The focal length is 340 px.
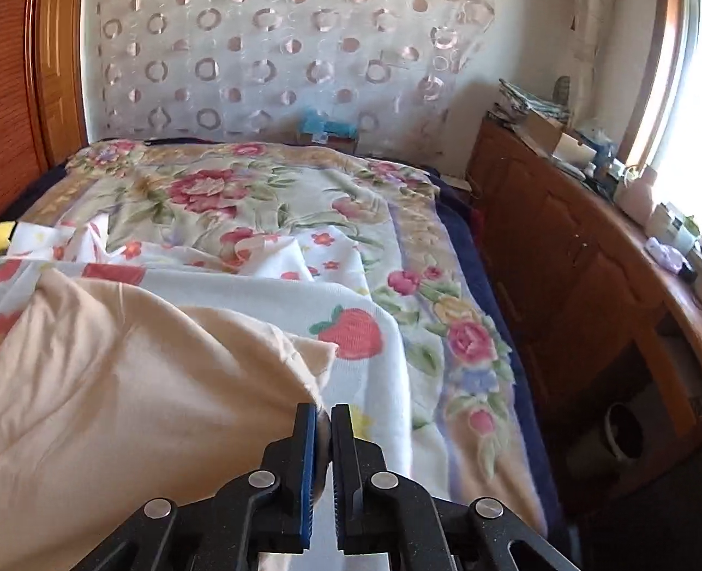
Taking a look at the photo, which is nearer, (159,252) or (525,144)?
(159,252)

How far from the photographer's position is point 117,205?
76.2 centimetres

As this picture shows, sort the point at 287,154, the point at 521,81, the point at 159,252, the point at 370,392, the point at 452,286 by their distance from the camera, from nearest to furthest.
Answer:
the point at 370,392 < the point at 159,252 < the point at 452,286 < the point at 287,154 < the point at 521,81

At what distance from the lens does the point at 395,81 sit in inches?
62.33

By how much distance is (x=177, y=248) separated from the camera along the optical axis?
0.652 meters

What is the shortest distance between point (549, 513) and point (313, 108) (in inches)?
76.69

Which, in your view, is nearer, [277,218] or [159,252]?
[159,252]

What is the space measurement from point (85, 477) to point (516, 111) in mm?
1892

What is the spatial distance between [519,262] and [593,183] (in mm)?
500

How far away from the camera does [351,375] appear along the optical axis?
20.3cm

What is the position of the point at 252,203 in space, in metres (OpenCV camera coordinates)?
(-0.259, -0.225, 0.863)

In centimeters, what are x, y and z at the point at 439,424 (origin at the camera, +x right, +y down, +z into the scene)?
(14.0, 20.9, 47.8)

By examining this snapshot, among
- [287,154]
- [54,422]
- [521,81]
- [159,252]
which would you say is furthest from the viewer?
[521,81]

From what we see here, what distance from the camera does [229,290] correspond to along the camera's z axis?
23.9 centimetres

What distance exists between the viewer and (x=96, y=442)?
0.376 ft

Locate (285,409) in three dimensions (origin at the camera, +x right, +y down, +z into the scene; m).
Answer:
(-0.027, 0.051, 0.132)

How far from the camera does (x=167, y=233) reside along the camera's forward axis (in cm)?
70.1

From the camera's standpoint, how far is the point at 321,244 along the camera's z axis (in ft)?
2.486

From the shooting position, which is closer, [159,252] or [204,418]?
[204,418]

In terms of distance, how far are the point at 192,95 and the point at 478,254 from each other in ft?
5.651

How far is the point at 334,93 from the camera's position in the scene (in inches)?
64.95

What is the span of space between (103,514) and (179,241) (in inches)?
26.85

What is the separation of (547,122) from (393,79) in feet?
2.708
